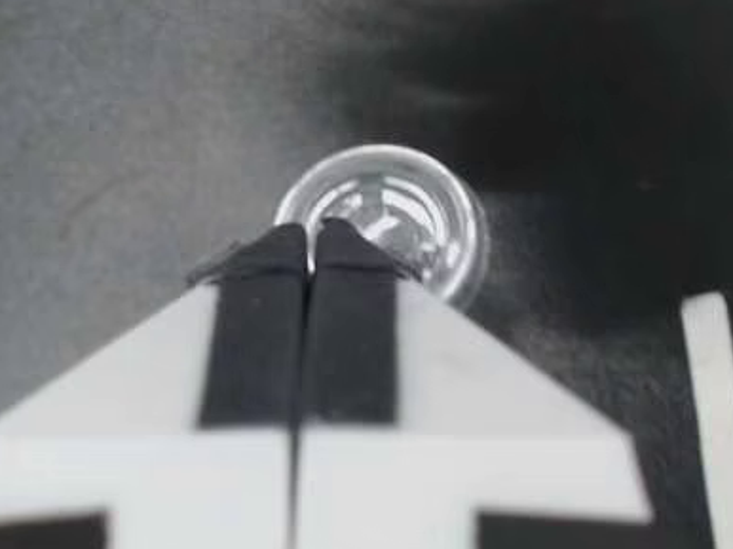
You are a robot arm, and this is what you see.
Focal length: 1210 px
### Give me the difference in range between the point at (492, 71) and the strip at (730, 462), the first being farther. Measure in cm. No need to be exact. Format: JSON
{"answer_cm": 5}

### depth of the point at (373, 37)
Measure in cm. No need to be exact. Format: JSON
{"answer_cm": 31}

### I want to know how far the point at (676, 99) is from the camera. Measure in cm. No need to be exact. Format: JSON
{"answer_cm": 29}

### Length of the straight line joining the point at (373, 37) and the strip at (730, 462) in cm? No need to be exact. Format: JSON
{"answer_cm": 14}

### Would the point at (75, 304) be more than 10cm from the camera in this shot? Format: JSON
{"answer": true}

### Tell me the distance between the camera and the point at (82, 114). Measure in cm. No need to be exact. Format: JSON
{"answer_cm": 31}

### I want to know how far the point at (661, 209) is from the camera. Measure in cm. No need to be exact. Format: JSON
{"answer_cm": 28}

